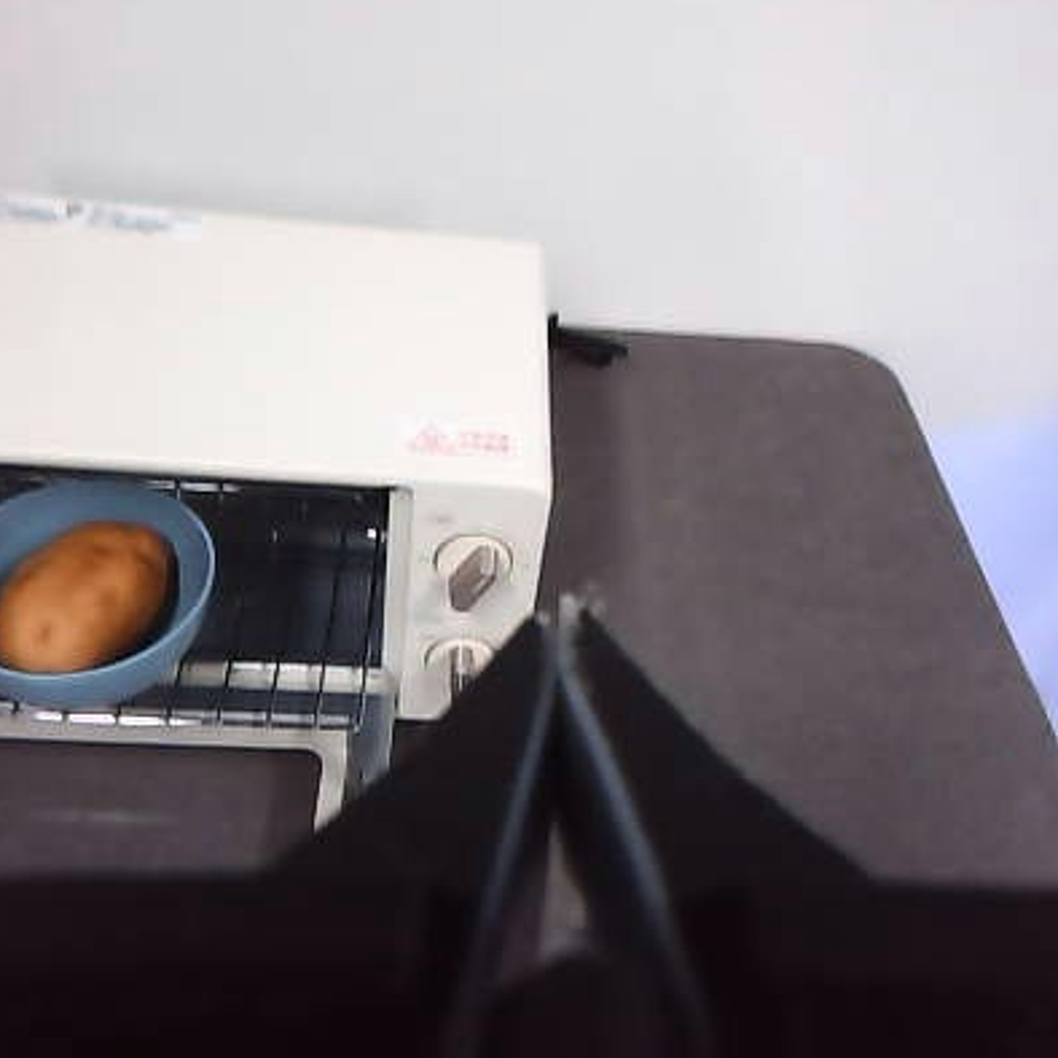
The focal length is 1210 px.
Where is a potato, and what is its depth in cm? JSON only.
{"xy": [81, 600], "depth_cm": 56.9}
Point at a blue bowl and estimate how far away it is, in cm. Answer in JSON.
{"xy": [17, 527], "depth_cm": 60.8}
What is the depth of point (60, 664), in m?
0.562
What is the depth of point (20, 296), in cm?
59.3
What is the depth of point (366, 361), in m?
0.592
